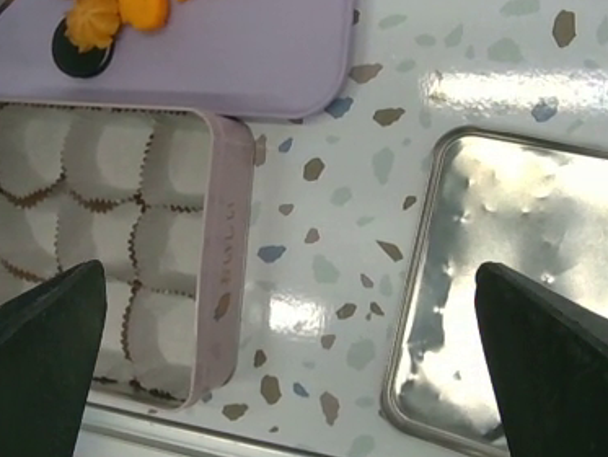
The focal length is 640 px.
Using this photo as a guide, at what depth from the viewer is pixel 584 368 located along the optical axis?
9.6 cm

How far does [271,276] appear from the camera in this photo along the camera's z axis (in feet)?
1.371

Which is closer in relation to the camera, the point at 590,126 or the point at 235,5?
the point at 590,126

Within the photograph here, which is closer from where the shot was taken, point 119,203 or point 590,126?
point 590,126

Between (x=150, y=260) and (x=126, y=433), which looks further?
(x=126, y=433)

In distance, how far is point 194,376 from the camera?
378mm

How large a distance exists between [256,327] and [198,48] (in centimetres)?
18.9

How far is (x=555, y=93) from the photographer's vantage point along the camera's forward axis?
0.357m

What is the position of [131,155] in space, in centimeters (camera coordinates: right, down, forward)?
(-11.1, -4.7, 41.0)

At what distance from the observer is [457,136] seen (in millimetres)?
374

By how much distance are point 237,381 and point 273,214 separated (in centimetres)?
11.4

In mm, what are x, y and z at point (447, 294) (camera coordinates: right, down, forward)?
(84, 39, 381)

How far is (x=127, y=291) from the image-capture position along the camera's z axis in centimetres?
41.7

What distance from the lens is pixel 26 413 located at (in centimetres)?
10.6

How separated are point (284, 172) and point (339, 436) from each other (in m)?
0.170

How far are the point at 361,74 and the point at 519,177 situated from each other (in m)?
0.112

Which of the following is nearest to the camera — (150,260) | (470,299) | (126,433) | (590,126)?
(590,126)

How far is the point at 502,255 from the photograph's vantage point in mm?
370

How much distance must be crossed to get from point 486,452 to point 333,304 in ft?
0.405

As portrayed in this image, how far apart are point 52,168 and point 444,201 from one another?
0.259 metres

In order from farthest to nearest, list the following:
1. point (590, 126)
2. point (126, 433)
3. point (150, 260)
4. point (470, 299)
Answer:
point (126, 433)
point (150, 260)
point (470, 299)
point (590, 126)

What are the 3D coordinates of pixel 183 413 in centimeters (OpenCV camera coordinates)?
(-8.3, 12.7, 44.4)

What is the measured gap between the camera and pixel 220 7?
1.367 feet
